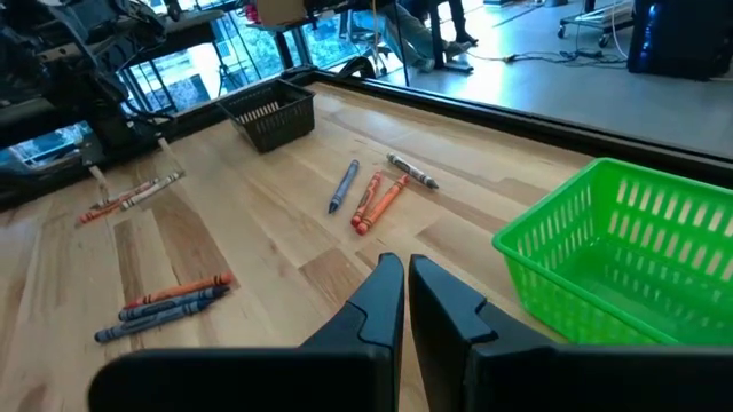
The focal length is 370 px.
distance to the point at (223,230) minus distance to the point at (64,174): -196 mm
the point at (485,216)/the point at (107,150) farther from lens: the point at (107,150)
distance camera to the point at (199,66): 2951 mm
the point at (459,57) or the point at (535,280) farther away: the point at (459,57)
